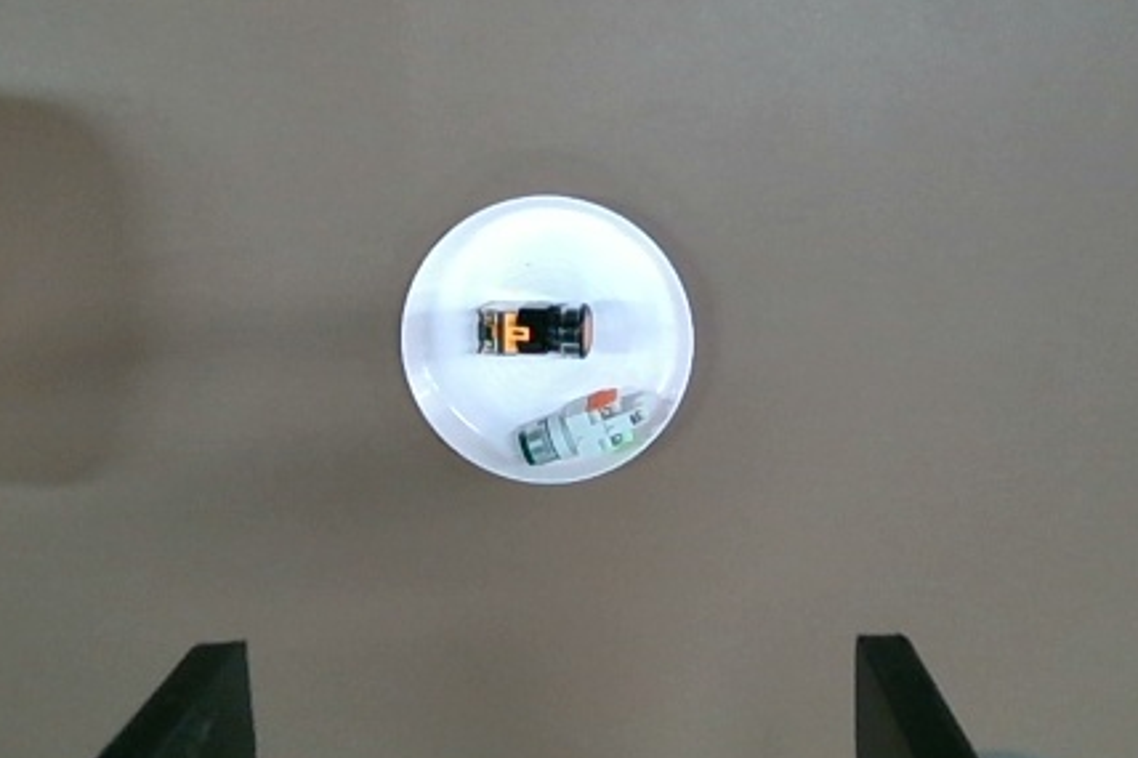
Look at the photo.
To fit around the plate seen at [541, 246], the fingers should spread 184 mm.
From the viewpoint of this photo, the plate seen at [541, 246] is 657 mm away.
